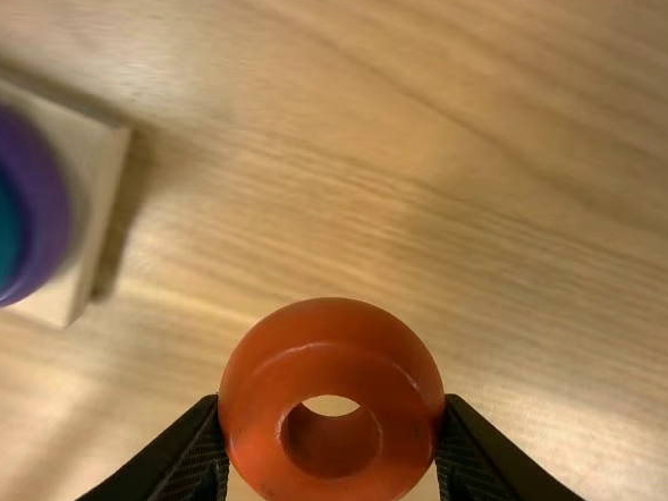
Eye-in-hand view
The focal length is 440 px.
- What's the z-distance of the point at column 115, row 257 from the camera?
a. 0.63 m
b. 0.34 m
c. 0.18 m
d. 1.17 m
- c
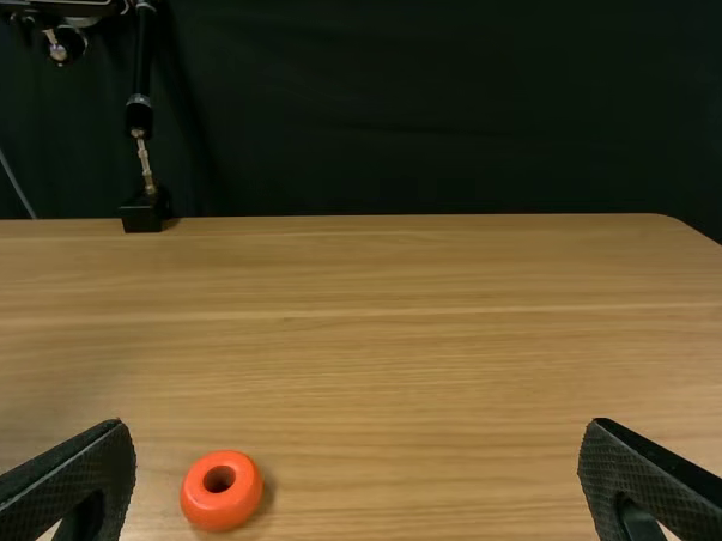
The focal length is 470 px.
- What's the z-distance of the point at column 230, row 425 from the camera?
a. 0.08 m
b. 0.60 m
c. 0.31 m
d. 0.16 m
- c
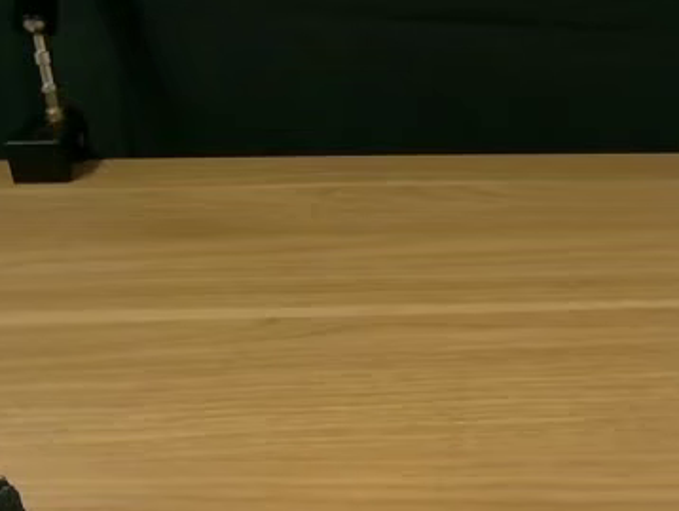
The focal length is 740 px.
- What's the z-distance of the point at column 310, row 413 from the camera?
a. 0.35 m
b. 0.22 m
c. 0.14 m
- a
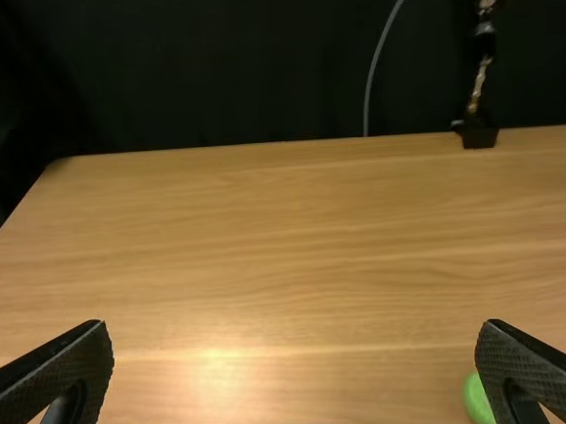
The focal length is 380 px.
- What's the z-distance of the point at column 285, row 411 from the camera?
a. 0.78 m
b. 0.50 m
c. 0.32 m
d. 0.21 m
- c
